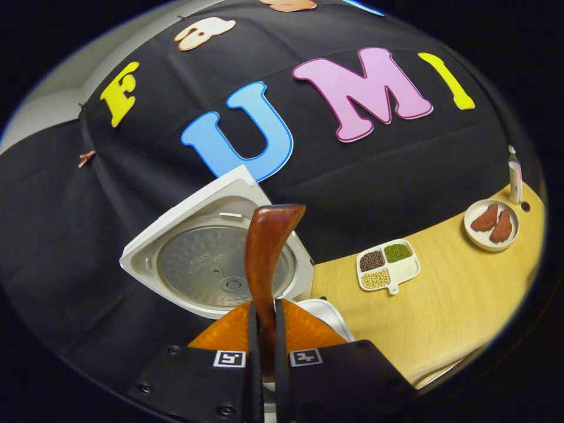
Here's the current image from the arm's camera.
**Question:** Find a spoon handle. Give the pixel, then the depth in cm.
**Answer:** (266, 252), 9.8 centimetres

